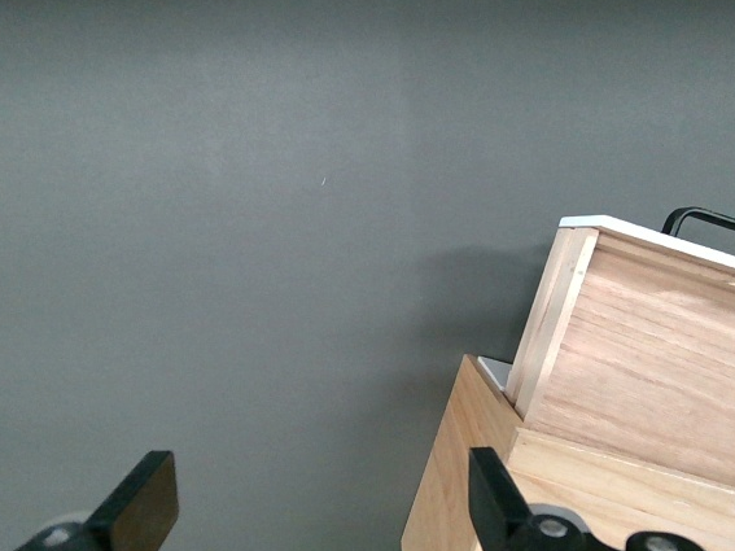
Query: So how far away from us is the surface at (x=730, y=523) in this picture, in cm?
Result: Close to 38.9 centimetres.
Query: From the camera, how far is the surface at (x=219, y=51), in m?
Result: About 0.537 metres.
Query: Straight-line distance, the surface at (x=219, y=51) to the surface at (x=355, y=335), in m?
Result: It comes to 0.343 metres.
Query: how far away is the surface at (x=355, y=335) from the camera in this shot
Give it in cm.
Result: That's 58.2 centimetres.
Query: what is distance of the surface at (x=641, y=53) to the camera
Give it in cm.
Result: 54.1 centimetres.
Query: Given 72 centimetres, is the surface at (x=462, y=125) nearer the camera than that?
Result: Yes.
